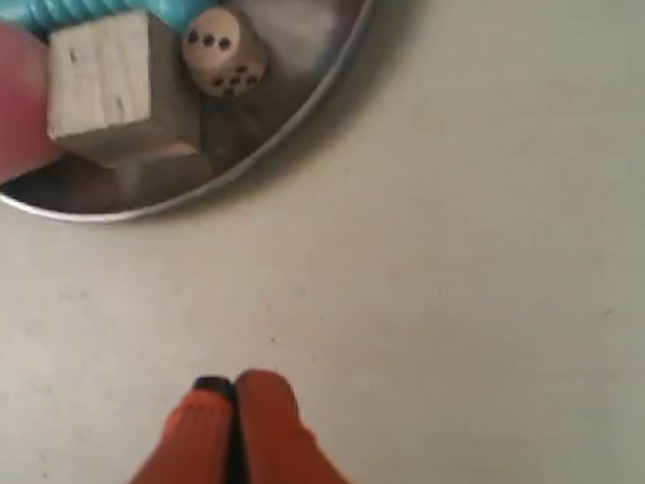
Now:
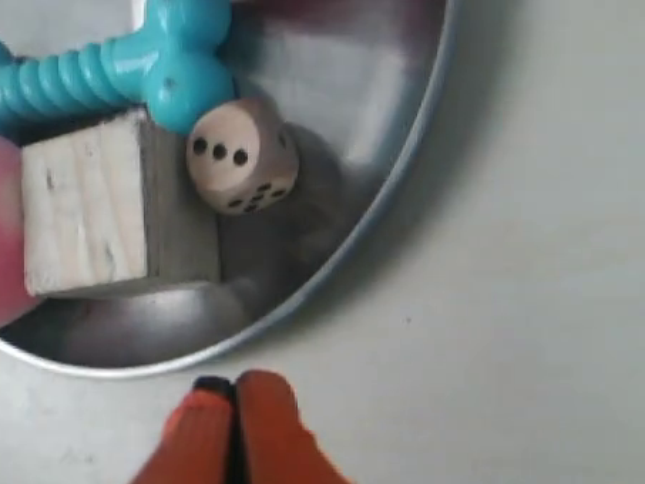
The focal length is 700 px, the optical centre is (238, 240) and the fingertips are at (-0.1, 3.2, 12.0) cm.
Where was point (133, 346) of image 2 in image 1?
[123, 199]
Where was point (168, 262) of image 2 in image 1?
[165, 116]
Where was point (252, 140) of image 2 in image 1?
[234, 30]
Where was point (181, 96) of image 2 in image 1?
[179, 3]
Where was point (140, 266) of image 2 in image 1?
[145, 113]
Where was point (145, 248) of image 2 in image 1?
[150, 100]
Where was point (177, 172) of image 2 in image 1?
[174, 56]
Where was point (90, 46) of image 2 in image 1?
out of view
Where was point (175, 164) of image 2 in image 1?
[173, 50]
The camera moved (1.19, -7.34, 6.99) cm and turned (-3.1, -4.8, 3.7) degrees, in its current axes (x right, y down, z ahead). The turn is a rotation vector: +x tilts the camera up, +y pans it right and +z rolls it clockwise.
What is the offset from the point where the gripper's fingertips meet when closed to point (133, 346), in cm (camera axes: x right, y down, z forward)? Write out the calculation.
In image 1: (123, 199)
Lens distortion: small
Corrected for the turn = (123, 199) rotated by (3.1, 4.8, -3.7) degrees = (179, 167)
Parallax in y = 167 - 346 = -179 px
Pixels from centre = 167 - 240 = -73 px
Depth = (focal length * move down - pixels from centre * move ahead) / parallax = (700 * (-7.34) - (-73) * 6.99) / (-179) = (-5138 - (-510.27)) / (-179) = -4627.73 / (-179) = 25.9 cm
Right of the camera = (x - centre x) * depth / focal length = (133 - 238) * 25.9 / 700 = -3.9 cm
Down from the camera = (y - centre y) * depth / focal length = (346 - 240) * 25.9 / 700 = 3.9 cm
From the fingertips = (right, down, depth) - fingertips = (-3.9, 3.9, 25.9) - (-0.1, 3.2, 12.0) = (-3.8, 0.7, 13.9) cm
Between the fingers? no
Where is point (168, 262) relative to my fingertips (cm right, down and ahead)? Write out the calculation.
In image 1: (165, 116)
Lens distortion: small
Corrected for the turn = (165, 116) rotated by (3.1, 4.8, -3.7) degrees = (214, 80)
Parallax in y = 80 - 262 = -182 px
Pixels from centre = 80 - 240 = -160 px
Depth = (focal length * move down - pixels from centre * move ahead) / parallax = (700 * (-7.34) - (-160) * 6.99) / (-182) = (-5138 - (-1118.4)) / (-182) = -4019.6 / (-182) = 22.1 cm
Right of the camera = (x - centre x) * depth / focal length = (168 - 238) * 22.1 / 700 = -2.2 cm
Down from the camera = (y - centre y) * depth / focal length = (262 - 240) * 22.1 / 700 = 0.7 cm
From the fingertips = (right, down, depth) - fingertips = (-2.2, 0.7, 22.1) - (-0.1, 3.2, 12.0) = (-2.1, -2.5, 10.1) cm
Between the fingers? no
